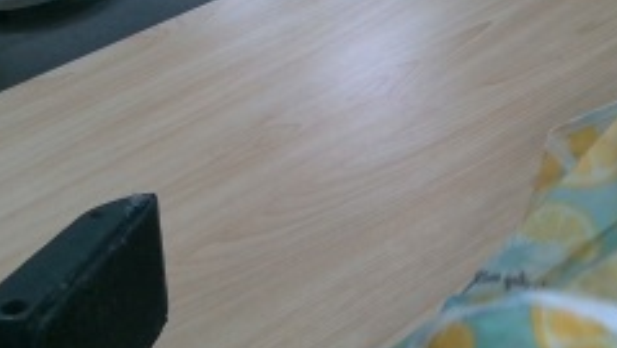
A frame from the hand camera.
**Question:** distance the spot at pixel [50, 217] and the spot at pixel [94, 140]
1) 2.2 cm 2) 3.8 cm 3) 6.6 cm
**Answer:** 3

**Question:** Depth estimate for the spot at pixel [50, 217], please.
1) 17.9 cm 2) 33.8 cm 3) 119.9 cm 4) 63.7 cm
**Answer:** 2

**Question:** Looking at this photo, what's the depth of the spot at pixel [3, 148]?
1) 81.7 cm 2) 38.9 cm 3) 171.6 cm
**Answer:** 2

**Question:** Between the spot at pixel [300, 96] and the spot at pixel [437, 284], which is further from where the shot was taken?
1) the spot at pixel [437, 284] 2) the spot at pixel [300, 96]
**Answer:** 2

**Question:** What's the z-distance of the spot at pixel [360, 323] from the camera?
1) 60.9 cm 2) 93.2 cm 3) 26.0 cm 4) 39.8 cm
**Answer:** 3

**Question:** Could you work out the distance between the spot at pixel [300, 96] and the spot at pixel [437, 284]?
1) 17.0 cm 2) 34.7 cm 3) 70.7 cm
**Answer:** 1

